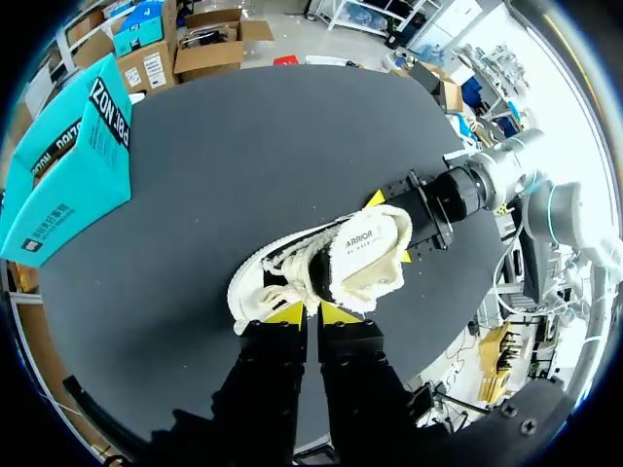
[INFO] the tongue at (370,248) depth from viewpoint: 0.278 metres.
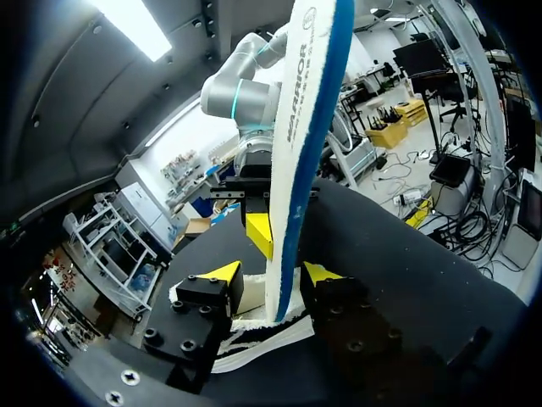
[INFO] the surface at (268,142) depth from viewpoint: 0.294 metres.
